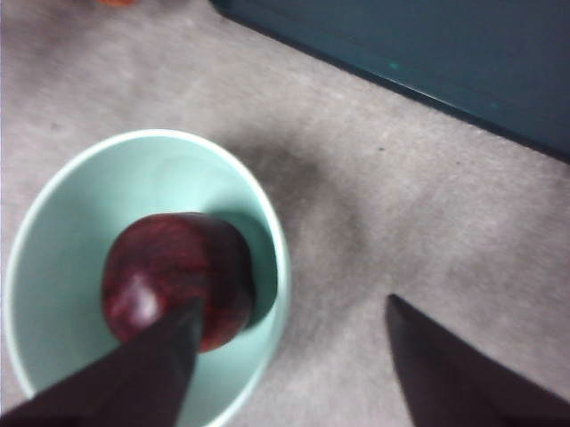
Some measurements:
### Viewed in portrait after an anticlockwise quarter-turn, does the apple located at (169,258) lie toward the bottom or top? Format: JSON
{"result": "bottom"}

### Which way, right or left, should the robot turn its wrist to bring the apple to the middle of the picture? Format: JSON
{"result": "left"}

